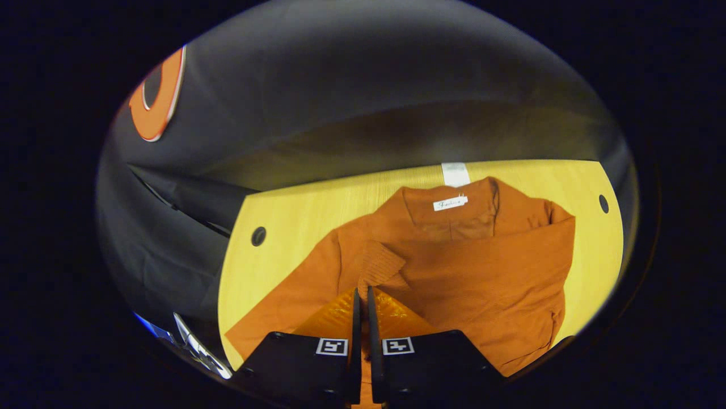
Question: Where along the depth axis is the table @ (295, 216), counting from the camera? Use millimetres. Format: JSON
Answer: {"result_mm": 379}

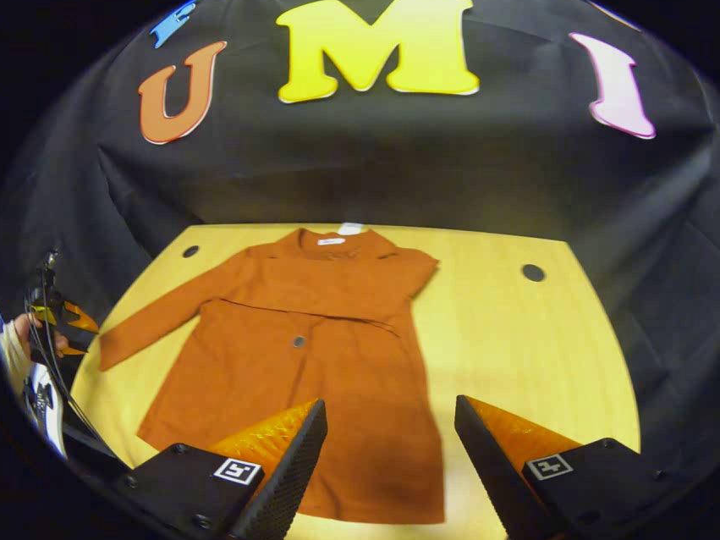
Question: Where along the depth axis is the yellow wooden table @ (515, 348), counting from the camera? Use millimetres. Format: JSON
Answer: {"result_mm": 369}

